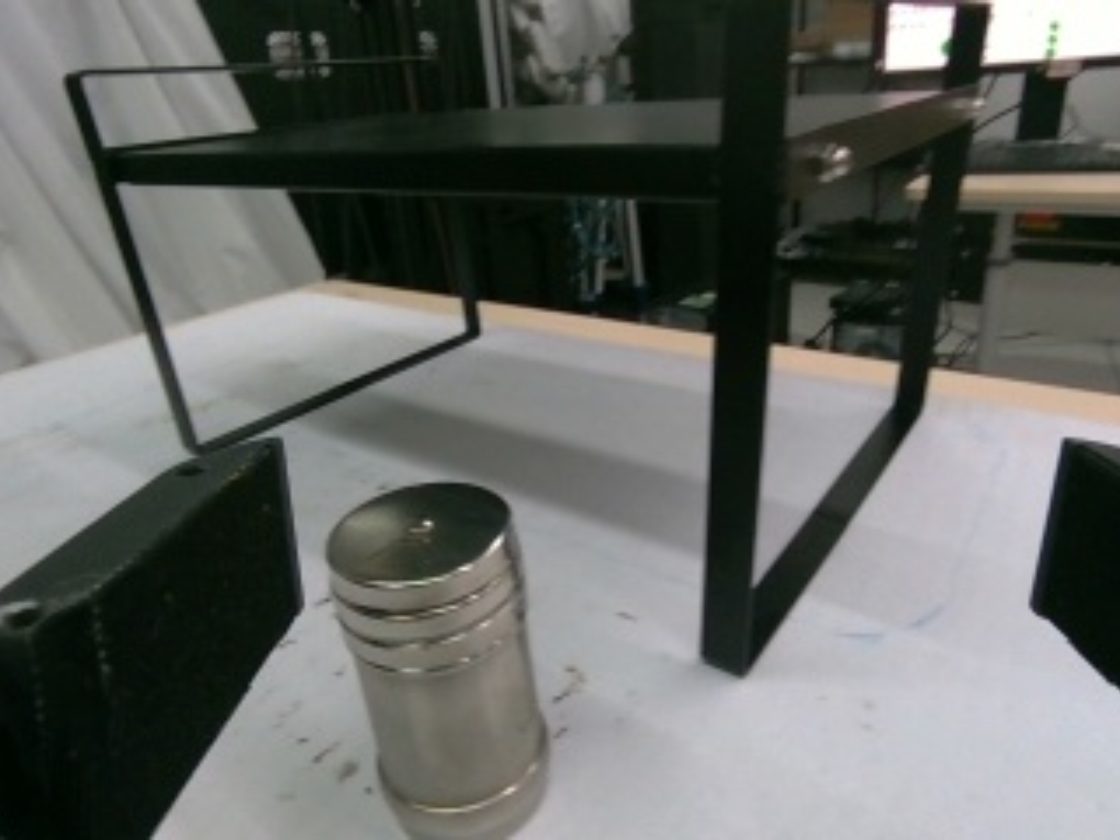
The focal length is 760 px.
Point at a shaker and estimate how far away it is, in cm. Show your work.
Position in the image: (439, 659)
Edges: (358, 677), (531, 650)
Apparent span = √((531 − 358)² + (677 − 650)²) = 175 px
Physical span ≈ 3.7 cm
Depth = focal length × physical span ÷ apparent span = 760 × 3.7 ÷ 175 = 16.1 cm
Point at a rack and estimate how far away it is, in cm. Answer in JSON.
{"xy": [554, 166], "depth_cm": 19.8}
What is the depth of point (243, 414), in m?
0.44
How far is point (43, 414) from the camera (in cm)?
46.0
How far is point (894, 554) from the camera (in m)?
0.27
